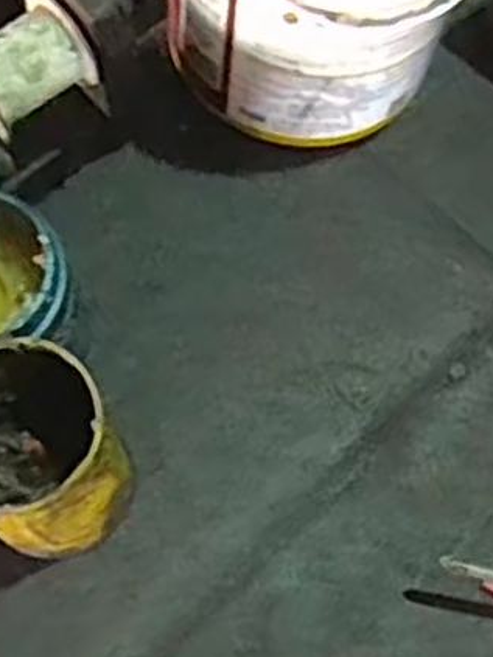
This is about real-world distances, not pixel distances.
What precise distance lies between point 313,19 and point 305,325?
6.61 inches

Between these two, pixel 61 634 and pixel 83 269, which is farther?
pixel 83 269

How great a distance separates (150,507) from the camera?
1.740 ft

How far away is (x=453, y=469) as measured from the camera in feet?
1.782

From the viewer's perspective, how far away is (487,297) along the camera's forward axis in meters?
0.576

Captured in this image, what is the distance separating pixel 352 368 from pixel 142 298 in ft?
0.405

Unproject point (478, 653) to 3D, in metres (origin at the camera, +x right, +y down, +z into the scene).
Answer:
(0.114, 0.159, 0.506)

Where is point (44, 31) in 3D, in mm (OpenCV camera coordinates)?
(-99, -146, 494)

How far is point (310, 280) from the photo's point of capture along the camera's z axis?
578mm

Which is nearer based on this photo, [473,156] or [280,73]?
[280,73]

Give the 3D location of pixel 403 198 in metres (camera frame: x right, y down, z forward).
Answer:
(0.094, -0.078, 0.603)

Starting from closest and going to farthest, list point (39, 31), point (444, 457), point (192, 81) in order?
1. point (39, 31)
2. point (444, 457)
3. point (192, 81)

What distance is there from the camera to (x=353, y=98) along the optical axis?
1.880ft

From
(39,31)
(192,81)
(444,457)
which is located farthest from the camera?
(192,81)

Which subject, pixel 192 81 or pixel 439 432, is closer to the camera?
pixel 439 432

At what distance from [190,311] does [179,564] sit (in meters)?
0.138

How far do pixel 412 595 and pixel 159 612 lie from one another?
5.02 inches

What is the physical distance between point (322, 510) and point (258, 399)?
0.223 feet

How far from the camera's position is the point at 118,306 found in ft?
1.867

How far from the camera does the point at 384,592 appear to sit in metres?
0.520

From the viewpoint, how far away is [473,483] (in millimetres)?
541

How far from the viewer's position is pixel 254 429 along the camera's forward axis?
0.550 metres

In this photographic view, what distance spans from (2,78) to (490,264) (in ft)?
0.949
